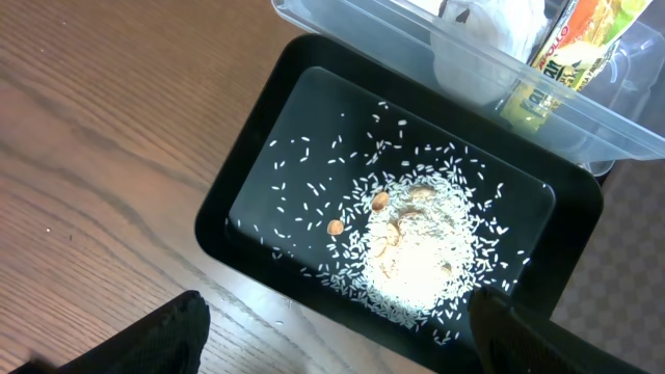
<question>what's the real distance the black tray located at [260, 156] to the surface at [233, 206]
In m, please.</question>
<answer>0.049 m</answer>
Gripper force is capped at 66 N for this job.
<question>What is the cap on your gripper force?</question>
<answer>66 N</answer>
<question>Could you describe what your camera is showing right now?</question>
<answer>A black tray sits on a brown wood-grained surface, holding a pile of small white grains with a few brown pieces mixed in. A clear plastic bin with a colourful packet and something white inside is at the top right. Dark gripper fingers show at the bottom edge.</answer>
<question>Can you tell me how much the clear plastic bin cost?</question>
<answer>No, I can't tell its price from the photo.</answer>
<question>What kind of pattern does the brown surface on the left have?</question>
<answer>Wood grain</answer>
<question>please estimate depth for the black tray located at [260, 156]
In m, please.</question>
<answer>0.290 m</answer>
